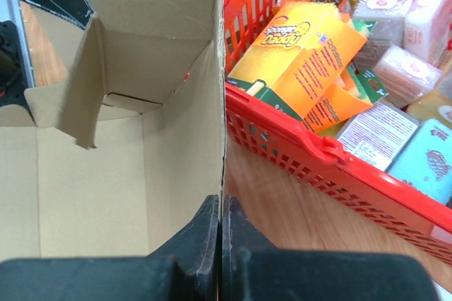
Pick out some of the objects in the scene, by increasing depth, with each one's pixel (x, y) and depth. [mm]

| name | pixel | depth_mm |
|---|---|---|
| orange cardboard box | [296, 58] | 283 |
| pink soap bar | [406, 78] | 364 |

